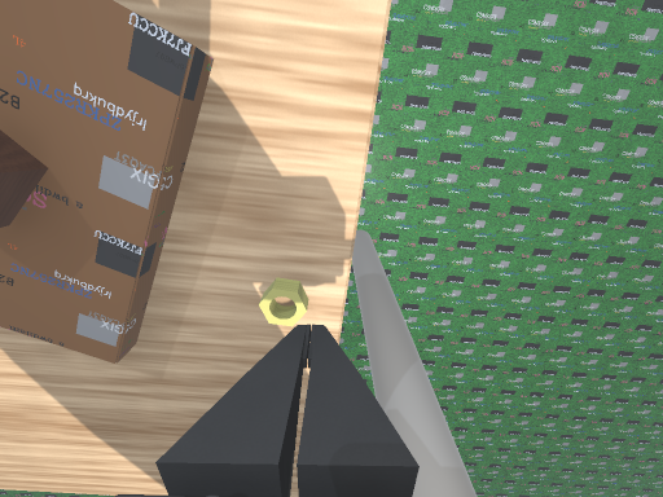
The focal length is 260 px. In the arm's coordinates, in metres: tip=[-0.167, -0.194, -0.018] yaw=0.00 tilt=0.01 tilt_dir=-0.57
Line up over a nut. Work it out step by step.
Nut: pixel (282, 311)
Going straight down, the gripper lands at: (315, 293)
Error right in the image ≈ -0.020 m
Error up in the image ≈ -0.011 m
Image right, in the arm's axes = (cos(yaw), sin(yaw)) = (cos(0.00), sin(0.00)) = (1.000, 0.000)
Image up, in the arm's axes = (-sin(yaw), cos(yaw)) = (0.000, 1.000)
Move = error right * image right + error up * image up = -0.020 * (1.000, 0.000) + (-0.011) * (0.000, 1.000) = (-0.020, -0.011) m
Goal = tip + move = (-0.167, -0.194) + (-0.020, -0.011) = (-0.187, -0.205) m
Distance to move = sqrt((-0.020)^2 + (-0.011)^2) = 0.023 m
Lined up before the move (within 0.02 m)? 0.023 >= 0.02, so no
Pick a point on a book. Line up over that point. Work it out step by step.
Book: pixel (100, 161)
Going straight down, the gripper lands at: (315, 293)
Error right in the image ≈ -0.097 m
Error up in the image ≈ 0.082 m
Image right, in the arm's axes = (cos(yaw), sin(yaw)) = (cos(0.00), sin(0.00)) = (1.000, 0.000)
Image up, in the arm's axes = (-sin(yaw), cos(yaw)) = (0.000, 1.000)
Move = error right * image right + error up * image up = -0.097 * (1.000, 0.000) + 0.082 * (0.000, 1.000) = (-0.097, 0.082) m
Goal = tip + move = (-0.167, -0.194) + (-0.097, 0.082) = (-0.264, -0.112) m
Distance to move = sqrt((-0.097)^2 + 0.082^2) = 0.127 m
Lined up before the move (within 0.02 m)? 0.127 >= 0.02, so no
